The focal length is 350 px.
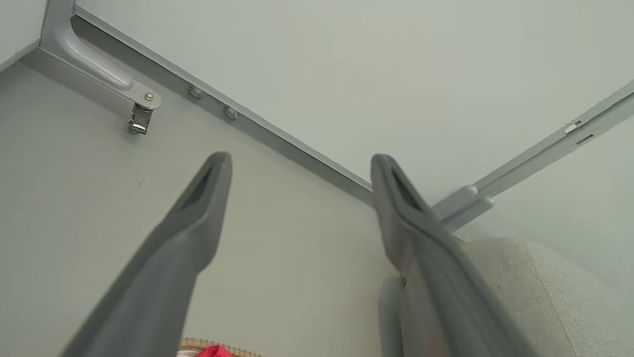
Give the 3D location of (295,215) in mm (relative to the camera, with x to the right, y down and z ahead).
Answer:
(-45, 79, 778)

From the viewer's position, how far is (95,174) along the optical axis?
0.54m

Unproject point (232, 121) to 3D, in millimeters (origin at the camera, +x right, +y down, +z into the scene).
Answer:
(-199, -135, 812)

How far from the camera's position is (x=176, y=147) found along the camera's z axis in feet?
2.20

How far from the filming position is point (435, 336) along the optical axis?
70mm

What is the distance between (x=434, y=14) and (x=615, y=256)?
0.97 metres

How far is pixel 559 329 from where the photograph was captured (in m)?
0.53

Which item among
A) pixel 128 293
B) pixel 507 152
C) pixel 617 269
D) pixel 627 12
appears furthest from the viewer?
pixel 617 269

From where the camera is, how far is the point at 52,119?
540mm

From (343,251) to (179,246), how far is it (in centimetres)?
76.0

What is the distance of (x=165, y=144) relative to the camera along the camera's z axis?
658mm

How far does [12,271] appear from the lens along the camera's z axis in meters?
0.41

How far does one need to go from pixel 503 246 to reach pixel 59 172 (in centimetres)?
74.4

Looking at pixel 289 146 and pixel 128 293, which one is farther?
pixel 289 146

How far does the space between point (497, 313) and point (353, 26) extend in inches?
24.37

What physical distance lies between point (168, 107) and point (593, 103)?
865 mm

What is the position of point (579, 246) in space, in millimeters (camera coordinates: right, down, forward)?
(742, 189, 1048)

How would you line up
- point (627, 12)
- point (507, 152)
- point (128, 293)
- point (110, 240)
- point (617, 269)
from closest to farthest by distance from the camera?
point (128, 293) < point (110, 240) < point (627, 12) < point (507, 152) < point (617, 269)

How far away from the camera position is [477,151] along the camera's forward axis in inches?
31.80

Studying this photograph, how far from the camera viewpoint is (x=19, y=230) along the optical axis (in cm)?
43.9

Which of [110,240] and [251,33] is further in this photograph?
[251,33]

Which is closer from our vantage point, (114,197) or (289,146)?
(114,197)

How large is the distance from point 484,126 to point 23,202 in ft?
2.73
